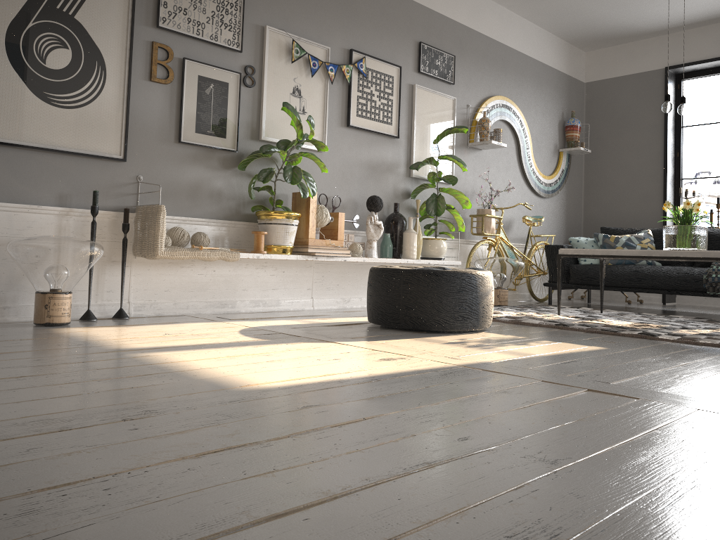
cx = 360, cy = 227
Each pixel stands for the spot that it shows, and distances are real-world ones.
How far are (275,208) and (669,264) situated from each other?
3.72 meters

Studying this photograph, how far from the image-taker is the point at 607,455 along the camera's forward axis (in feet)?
4.16

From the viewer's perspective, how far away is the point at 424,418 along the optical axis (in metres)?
1.51

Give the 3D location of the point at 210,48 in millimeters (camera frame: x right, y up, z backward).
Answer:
(-956, 1143, -3980)

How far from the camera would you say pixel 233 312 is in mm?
4044

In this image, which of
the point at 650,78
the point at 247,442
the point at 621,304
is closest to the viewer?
the point at 247,442

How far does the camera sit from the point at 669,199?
684 cm

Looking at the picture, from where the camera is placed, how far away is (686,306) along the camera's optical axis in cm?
663

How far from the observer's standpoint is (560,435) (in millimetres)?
1404

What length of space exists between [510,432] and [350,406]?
0.41 meters

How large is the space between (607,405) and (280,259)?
2.90 meters

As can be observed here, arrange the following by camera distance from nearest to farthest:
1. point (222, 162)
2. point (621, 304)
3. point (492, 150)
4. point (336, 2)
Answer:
1. point (222, 162)
2. point (336, 2)
3. point (492, 150)
4. point (621, 304)

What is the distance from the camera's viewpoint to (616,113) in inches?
287

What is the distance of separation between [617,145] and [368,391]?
6381mm

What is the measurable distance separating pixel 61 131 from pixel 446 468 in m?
2.95

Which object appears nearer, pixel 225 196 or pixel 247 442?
pixel 247 442

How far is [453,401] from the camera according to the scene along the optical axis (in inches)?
67.1

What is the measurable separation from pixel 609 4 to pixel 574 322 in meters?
3.72

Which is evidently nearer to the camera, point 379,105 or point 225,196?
point 225,196

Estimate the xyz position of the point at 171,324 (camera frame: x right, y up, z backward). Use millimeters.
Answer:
(-993, -510, -3272)

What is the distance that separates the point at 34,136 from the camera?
3225 mm

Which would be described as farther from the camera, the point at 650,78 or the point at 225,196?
the point at 650,78

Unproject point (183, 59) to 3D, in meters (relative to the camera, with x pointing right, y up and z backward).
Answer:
(-1.09, 1.03, -3.83)
